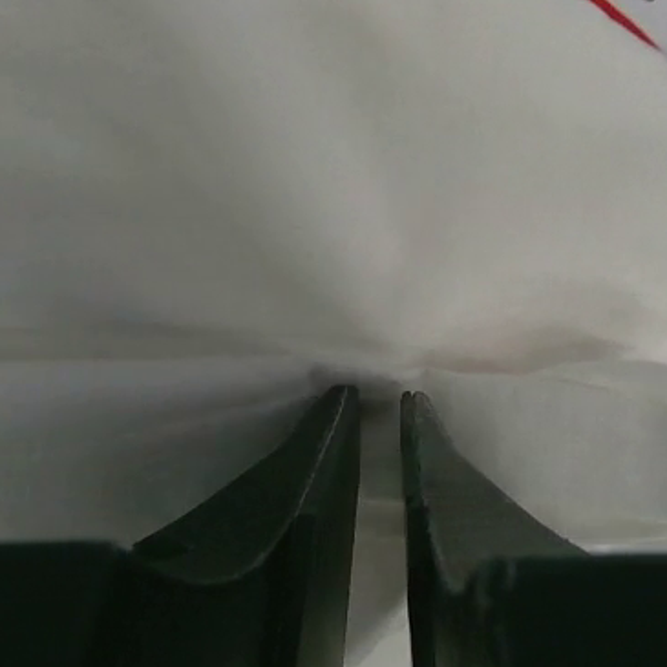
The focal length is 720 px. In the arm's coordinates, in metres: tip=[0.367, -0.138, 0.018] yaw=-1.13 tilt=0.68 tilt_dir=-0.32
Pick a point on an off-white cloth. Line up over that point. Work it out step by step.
Off-white cloth: at (205, 130)
Spot straight below the gripper: (351, 378)
Gap right in the image ≈ -0.029 m
Gap up in the image ≈ 0.058 m
Image right, in the arm's axes = (cos(yaw), sin(yaw)) = (cos(-1.13), sin(-1.13)) = (0.427, -0.904)
Image up, in the arm's axes = (-sin(yaw), cos(yaw)) = (0.904, 0.427)
Move = gap right · image right + gap up · image up = -0.029 · (0.427, -0.904) + 0.058 · (0.904, 0.427) = (0.040, 0.051) m
Target = tip + move = (0.367, -0.138) + (0.040, 0.051) = (0.407, -0.087) m
Distance to move = √(0.040² + 0.051²) = 0.065 m
Lined up to begin with (within 0.02 m)? 0.065 ≥ 0.02, so no
